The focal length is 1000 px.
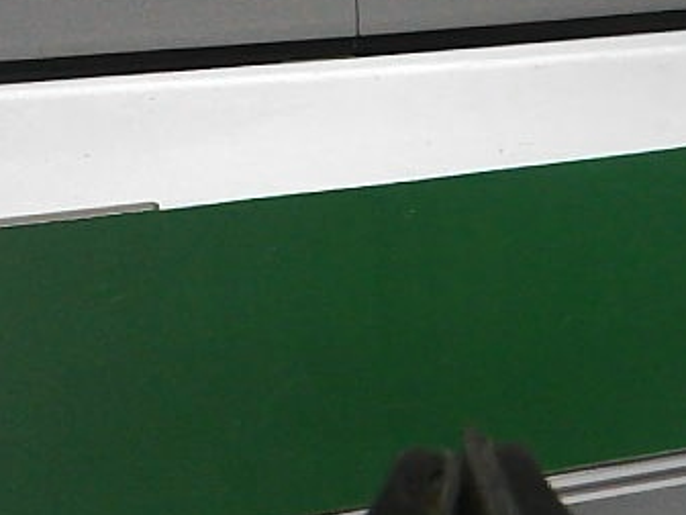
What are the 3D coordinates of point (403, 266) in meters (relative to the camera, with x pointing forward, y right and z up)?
(0.397, 0.024, -0.004)

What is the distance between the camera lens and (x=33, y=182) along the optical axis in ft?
1.76

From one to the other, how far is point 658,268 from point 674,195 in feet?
0.15

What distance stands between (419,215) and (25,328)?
0.16 metres

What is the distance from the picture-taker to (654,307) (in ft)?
1.24

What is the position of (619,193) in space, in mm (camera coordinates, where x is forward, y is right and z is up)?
(421, 118, 28)

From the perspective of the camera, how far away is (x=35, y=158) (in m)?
0.55

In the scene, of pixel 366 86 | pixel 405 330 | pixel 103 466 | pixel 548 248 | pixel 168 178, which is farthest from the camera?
pixel 366 86

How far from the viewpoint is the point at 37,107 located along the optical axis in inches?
22.71

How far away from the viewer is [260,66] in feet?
1.97

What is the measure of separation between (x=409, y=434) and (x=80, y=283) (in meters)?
0.14

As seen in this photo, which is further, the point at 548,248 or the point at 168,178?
the point at 168,178

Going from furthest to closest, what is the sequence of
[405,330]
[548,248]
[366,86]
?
[366,86] > [548,248] > [405,330]

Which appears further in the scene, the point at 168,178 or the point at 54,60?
the point at 54,60

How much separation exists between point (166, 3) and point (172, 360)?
26.6cm

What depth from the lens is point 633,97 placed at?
573 millimetres

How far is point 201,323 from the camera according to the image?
1.253 ft

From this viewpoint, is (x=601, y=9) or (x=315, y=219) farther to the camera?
(x=601, y=9)

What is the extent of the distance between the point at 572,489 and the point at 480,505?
25.2cm

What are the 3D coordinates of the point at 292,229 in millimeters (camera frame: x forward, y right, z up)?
(413, -20, 11)

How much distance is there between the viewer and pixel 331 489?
1.088 ft

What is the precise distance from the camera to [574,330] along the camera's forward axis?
0.37 meters

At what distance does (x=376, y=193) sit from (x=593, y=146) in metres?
0.18
